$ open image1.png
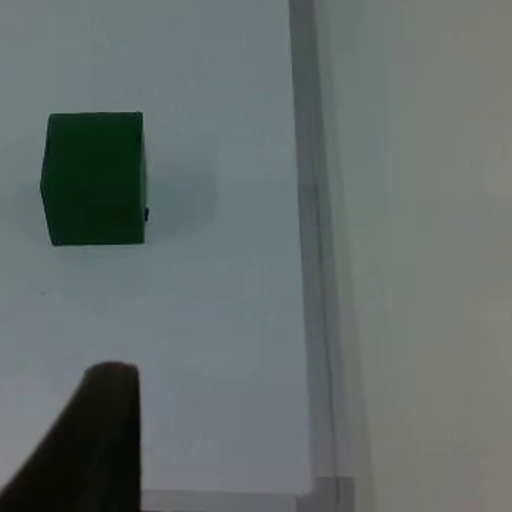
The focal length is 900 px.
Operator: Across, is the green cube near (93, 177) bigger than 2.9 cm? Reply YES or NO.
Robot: YES
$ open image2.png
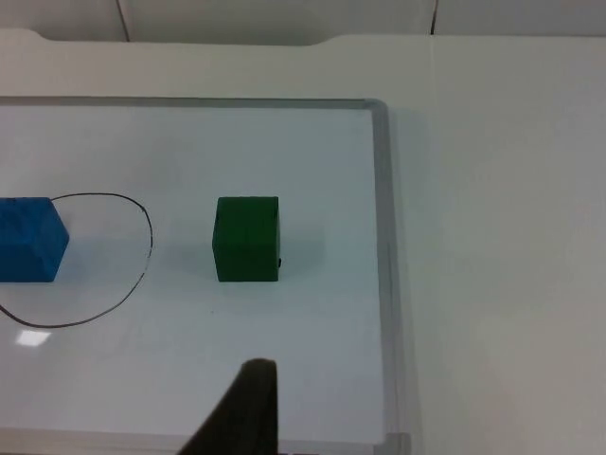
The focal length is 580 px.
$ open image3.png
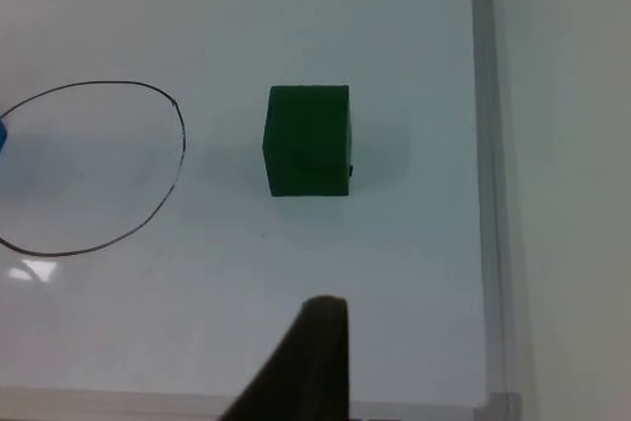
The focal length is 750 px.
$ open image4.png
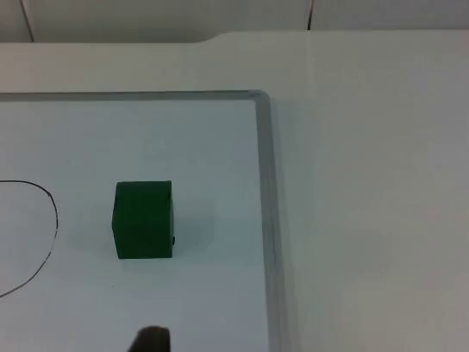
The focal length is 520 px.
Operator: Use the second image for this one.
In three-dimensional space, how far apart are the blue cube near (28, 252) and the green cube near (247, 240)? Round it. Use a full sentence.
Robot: Measured in 3D, the distance from the blue cube near (28, 252) to the green cube near (247, 240) is 17 cm.
